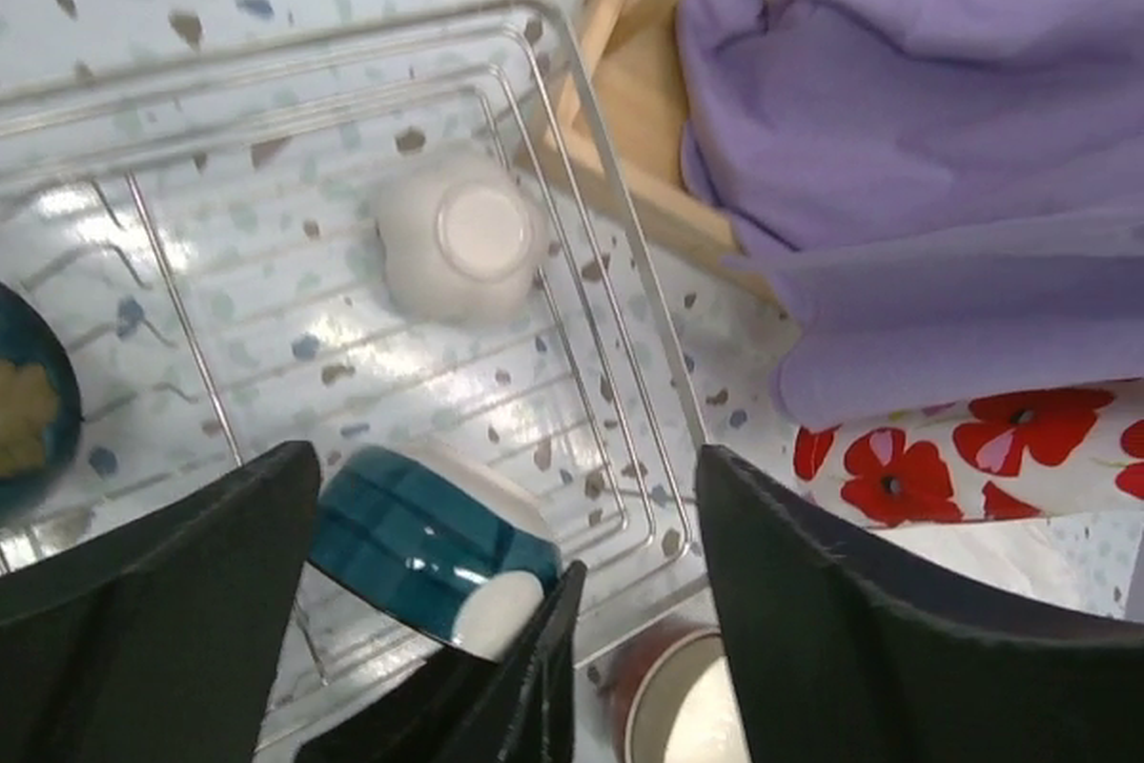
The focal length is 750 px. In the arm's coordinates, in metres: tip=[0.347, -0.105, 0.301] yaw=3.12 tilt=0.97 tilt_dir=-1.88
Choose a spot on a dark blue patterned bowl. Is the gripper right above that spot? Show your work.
Dark blue patterned bowl: at (2, 391)
Spot straight below the gripper: (327, 417)
Error right in the image ≈ -0.127 m
Error up in the image ≈ 0.014 m
Image right, in the arm's axes = (cos(yaw), sin(yaw)) = (cos(3.12), sin(3.12)) = (-1.000, 0.022)
Image up, in the arm's axes = (-sin(yaw), cos(yaw)) = (-0.022, -1.000)
Move = error right × image right + error up × image up = -0.127 × (-1.000, 0.022) + 0.014 × (-0.022, -1.000) = (0.127, -0.017) m
Target = tip + move = (0.347, -0.105) + (0.127, -0.017) = (0.474, -0.122) m
Length of the move = √(0.127² + (-0.017)²) = 0.128 m
Lined up (within 0.02 m)? 0.128 ≥ 0.02, so no
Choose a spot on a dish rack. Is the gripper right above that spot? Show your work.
Dish rack: at (176, 206)
Spot straight below the gripper: (327, 417)
Error right in the image ≈ -0.079 m
Error up in the image ≈ 0.111 m
Image right, in the arm's axes = (cos(yaw), sin(yaw)) = (cos(3.12), sin(3.12)) = (-1.000, 0.022)
Image up, in the arm's axes = (-sin(yaw), cos(yaw)) = (-0.022, -1.000)
Move = error right × image right + error up × image up = -0.079 × (-1.000, 0.022) + 0.111 × (-0.022, -1.000) = (0.077, -0.113) m
Target = tip + move = (0.347, -0.105) + (0.077, -0.113) = (0.424, -0.218) m
Length of the move = √(0.077² + (-0.113)²) = 0.137 m
Lined up (within 0.02 m)? 0.137 ≥ 0.02, so no
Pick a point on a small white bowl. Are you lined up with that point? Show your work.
Small white bowl: at (464, 235)
Spot straight below the gripper: (327, 417)
Error right in the image ≈ 0.059 m
Error up in the image ≈ 0.094 m
Image right, in the arm's axes = (cos(yaw), sin(yaw)) = (cos(3.12), sin(3.12)) = (-1.000, 0.022)
Image up, in the arm's axes = (-sin(yaw), cos(yaw)) = (-0.022, -1.000)
Move = error right × image right + error up × image up = 0.059 × (-1.000, 0.022) + 0.094 × (-0.022, -1.000) = (-0.061, -0.093) m
Target = tip + move = (0.347, -0.105) + (-0.061, -0.093) = (0.286, -0.198) m
Length of the move = √((-0.061)² + (-0.093)²) = 0.111 m
Lined up (within 0.02 m)? 0.111 ≥ 0.02, so no
